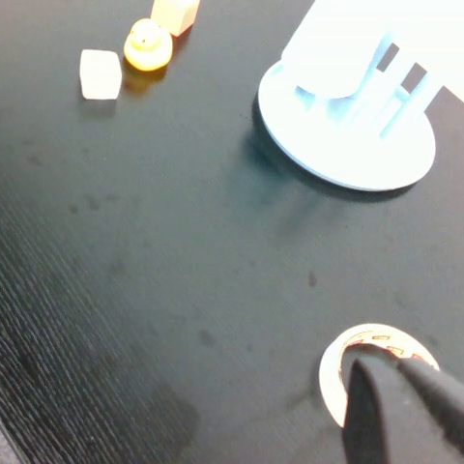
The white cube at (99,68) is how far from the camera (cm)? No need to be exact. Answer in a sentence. Looking through the camera, the white cube at (99,68) is about 57cm away.
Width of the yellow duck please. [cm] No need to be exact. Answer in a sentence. The breadth of the yellow duck is about 5cm.
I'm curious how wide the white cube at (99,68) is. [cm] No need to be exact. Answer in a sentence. A grasp on the white cube at (99,68) requires a jaw opening of about 4cm.
